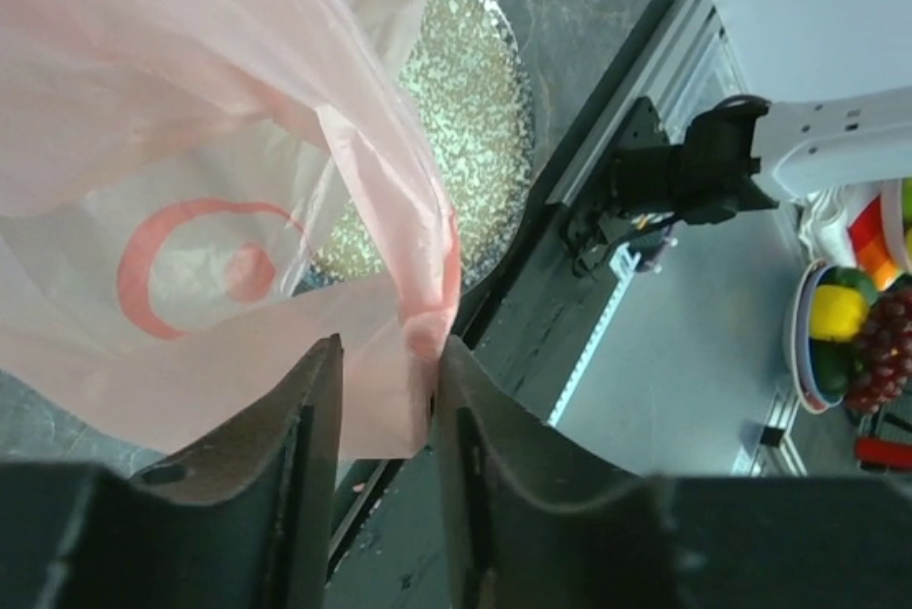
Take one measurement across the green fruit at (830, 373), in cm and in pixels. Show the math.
Actual size: about 6.9 cm
Endpoints: (828, 394), (833, 343)
Apparent size = sqrt((833 - 828)^2 + (394 - 343)^2) = 51 px
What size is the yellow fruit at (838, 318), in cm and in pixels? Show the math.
Actual size: about 7.1 cm
Endpoints: (838, 286), (838, 340)
Apparent size = 340 - 286 = 54 px
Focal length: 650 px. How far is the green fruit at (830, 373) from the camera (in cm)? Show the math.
Distance = focal length * actual size / apparent size = 650 * 6.9 / 51 = 87.9 cm
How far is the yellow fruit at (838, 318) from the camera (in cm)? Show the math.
Distance = focal length * actual size / apparent size = 650 * 7.1 / 54 = 85.5 cm
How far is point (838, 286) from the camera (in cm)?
85.3
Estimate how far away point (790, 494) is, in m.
0.03
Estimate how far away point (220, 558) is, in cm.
5.1
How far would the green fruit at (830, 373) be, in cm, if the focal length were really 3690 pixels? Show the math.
Distance = focal length * actual size / apparent size = 3690 * 6.9 / 51 = 499.2 cm
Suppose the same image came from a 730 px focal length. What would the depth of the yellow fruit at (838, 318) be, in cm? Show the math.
Distance = focal length * actual size / apparent size = 730 * 7.1 / 54 = 96.0 cm
